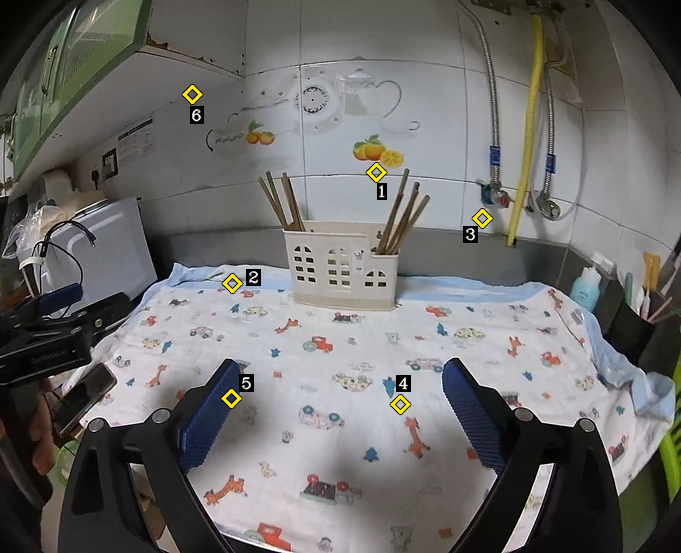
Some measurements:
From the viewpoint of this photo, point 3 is 49.4 centimeters away.
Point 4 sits 29.2 centimeters from the camera.
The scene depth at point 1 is 48.4 centimeters.
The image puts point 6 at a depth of 41.2 centimeters.
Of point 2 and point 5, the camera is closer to point 5.
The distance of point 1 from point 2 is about 39.9 centimeters.
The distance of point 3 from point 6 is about 72.7 centimeters.
